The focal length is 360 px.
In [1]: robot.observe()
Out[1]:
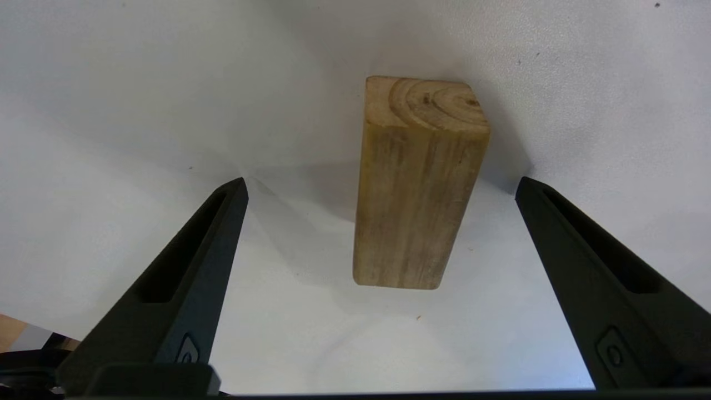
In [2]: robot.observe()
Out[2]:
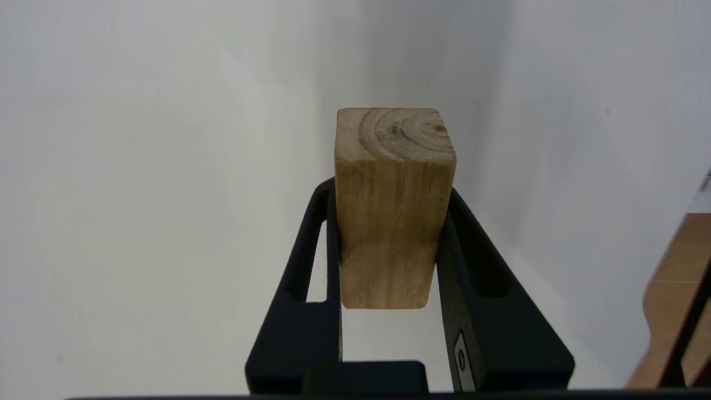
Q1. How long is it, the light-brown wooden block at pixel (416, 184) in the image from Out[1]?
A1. approximately 6.4 cm

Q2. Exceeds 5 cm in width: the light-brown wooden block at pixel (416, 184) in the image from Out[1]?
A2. nope

